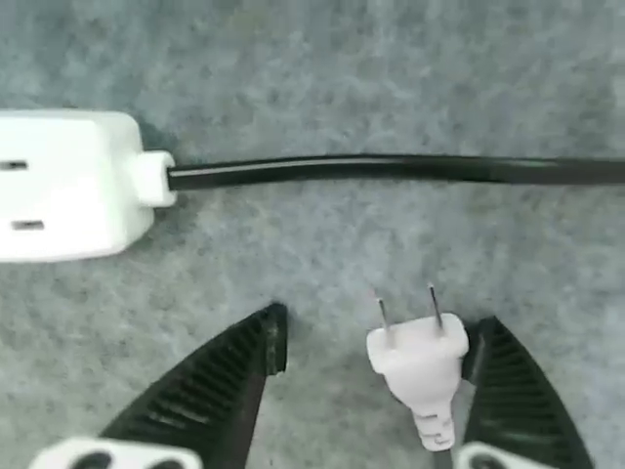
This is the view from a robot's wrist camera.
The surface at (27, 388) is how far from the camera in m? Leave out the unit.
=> 0.137
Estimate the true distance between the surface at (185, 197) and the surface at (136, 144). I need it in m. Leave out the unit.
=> 0.017
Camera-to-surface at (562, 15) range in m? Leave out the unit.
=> 0.091
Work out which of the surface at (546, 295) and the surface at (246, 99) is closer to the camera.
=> surface at (246, 99)
